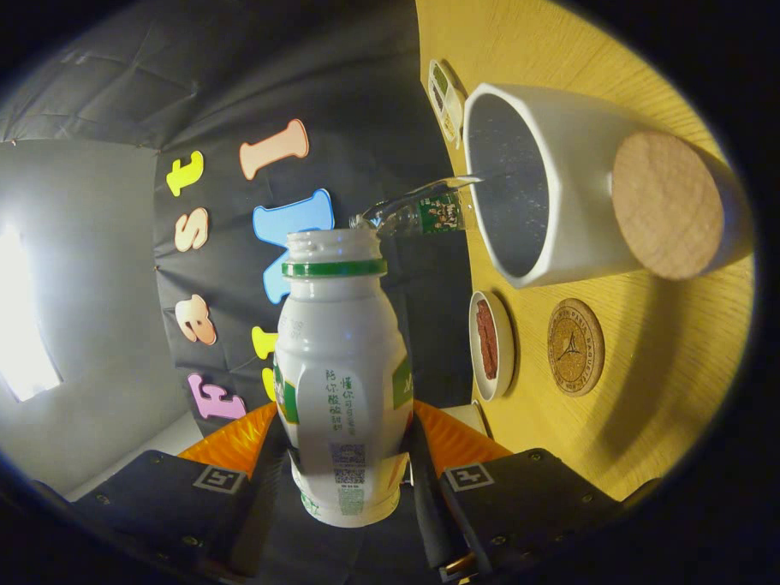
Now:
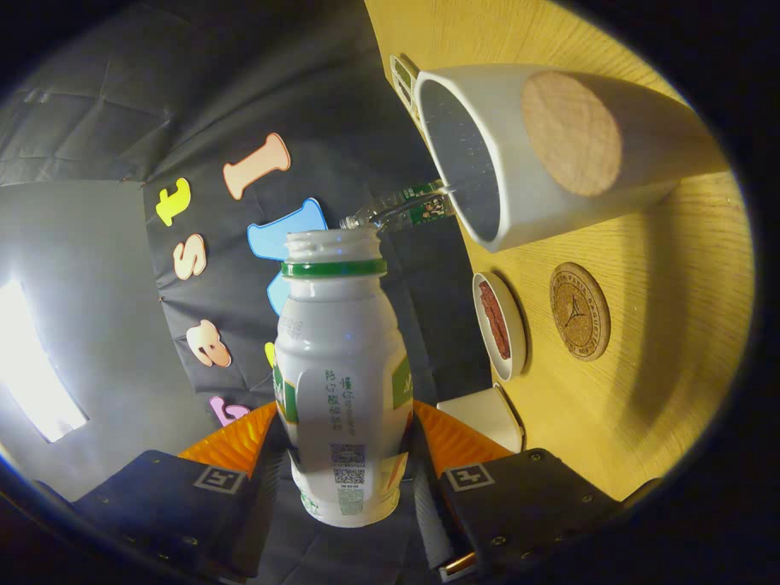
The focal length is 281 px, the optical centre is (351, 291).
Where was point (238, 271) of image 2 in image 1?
[237, 251]
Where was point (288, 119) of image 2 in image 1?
[314, 107]
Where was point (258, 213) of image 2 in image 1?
[267, 196]
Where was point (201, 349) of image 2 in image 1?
[188, 323]
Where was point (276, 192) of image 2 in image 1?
[288, 177]
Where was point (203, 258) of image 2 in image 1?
[205, 232]
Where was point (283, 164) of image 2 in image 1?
[301, 151]
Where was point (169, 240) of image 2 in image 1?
[174, 210]
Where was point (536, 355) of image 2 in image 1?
[521, 381]
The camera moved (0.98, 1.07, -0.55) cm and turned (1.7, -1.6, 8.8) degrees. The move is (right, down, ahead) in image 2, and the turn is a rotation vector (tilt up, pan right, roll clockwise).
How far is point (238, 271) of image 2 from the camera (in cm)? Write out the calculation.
Same point in image 1: (237, 251)
Lens distortion: too large to triangulate
Depth ≈ 80.7 cm
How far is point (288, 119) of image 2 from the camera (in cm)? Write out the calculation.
Same point in image 1: (314, 107)
Lens distortion: too large to triangulate
Depth ≈ 65.9 cm
